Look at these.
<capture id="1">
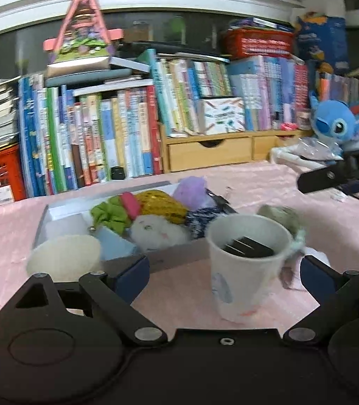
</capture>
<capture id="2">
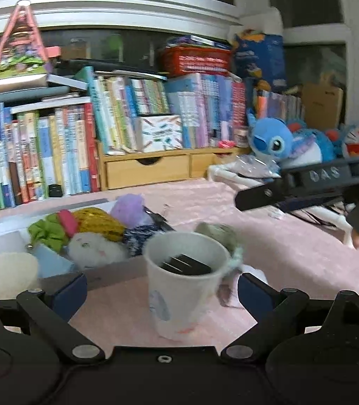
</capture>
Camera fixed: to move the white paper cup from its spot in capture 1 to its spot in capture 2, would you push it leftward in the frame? yes
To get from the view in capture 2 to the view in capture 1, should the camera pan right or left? left
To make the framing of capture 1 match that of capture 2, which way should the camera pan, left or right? right
